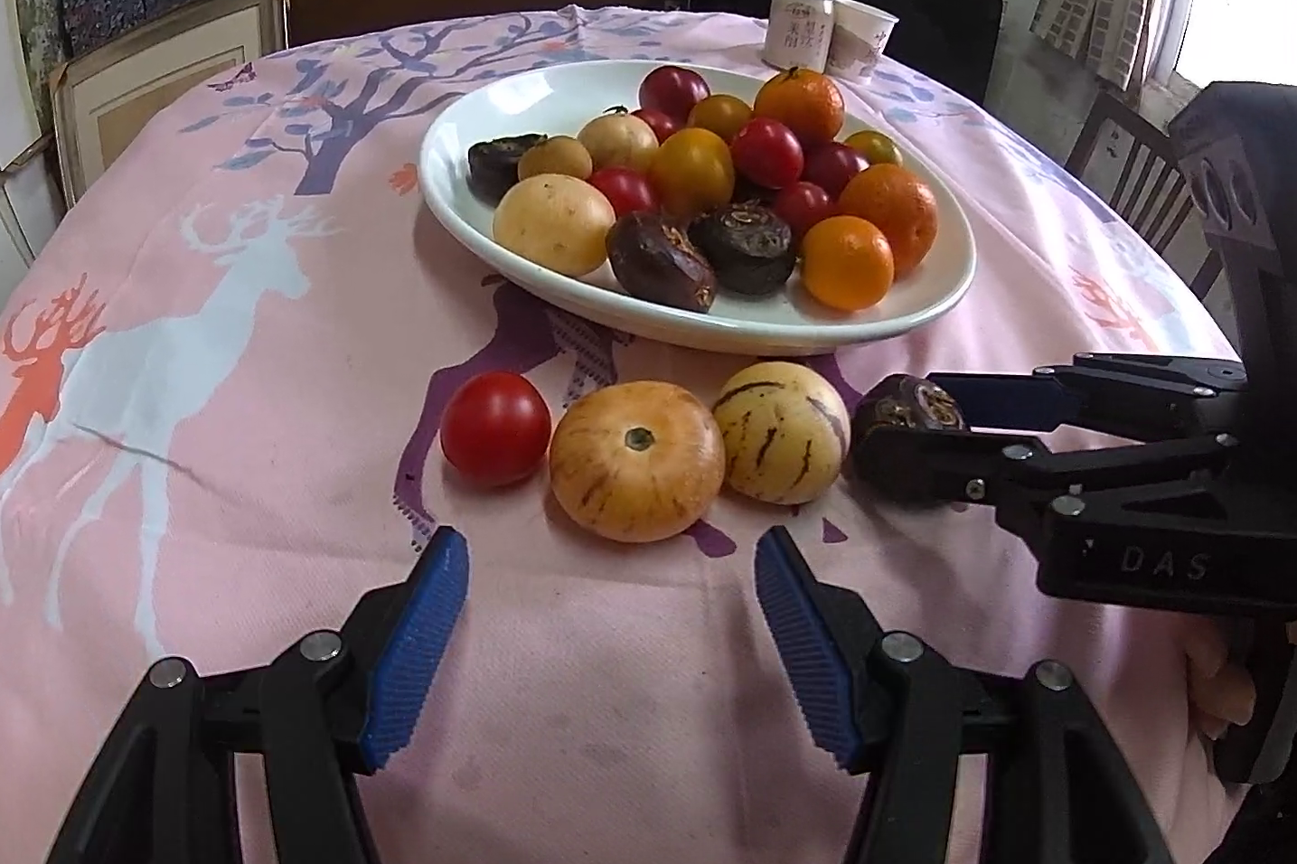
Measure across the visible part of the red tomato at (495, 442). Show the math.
Real size ≈ 3.1 cm
Opposite edges: (495, 370), (495, 489)
Size in the image = 489 − 370 = 119 px
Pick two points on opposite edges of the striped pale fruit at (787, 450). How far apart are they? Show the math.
Real size ≈ 3.9 cm
Opposite edges: (770, 362), (798, 504)
Size in the image = √((798 − 770)² + (504 − 362)²) = 145 px
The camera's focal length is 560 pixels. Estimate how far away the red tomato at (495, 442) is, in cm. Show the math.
Depth = focal length × real size ÷ size in the image = 560 × 3.1 ÷ 119 = 14.6 cm
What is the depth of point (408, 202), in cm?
24.4
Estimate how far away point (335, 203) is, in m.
0.242
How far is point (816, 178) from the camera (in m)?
0.230
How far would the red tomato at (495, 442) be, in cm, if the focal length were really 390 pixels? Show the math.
Depth = focal length × real size ÷ size in the image = 390 × 3.1 ÷ 119 = 10.2 cm
